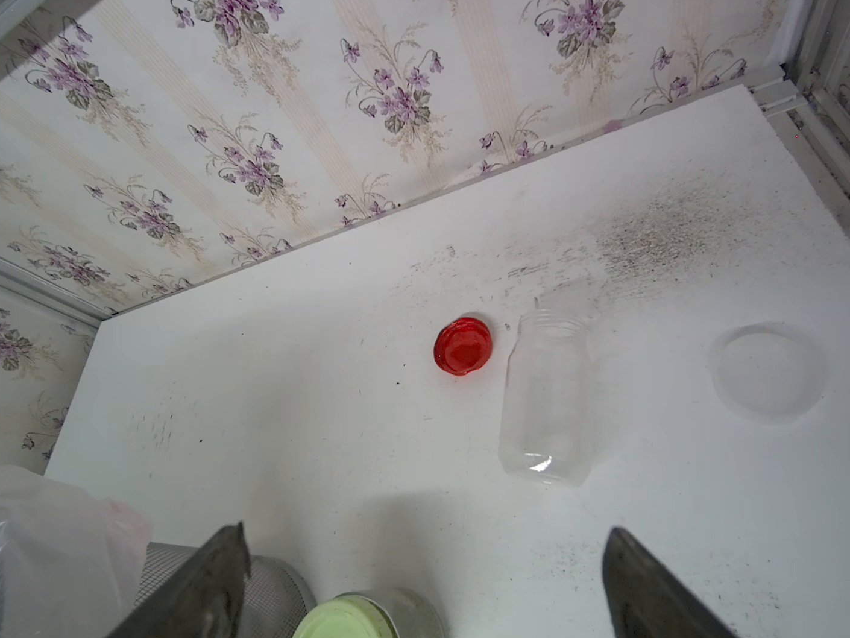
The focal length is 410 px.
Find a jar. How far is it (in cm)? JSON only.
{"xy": [546, 453], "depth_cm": 36.6}
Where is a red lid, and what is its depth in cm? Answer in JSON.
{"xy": [462, 350], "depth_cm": 44.5}
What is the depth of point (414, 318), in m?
0.496
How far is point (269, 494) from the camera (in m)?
0.475
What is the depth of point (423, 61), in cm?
46.6
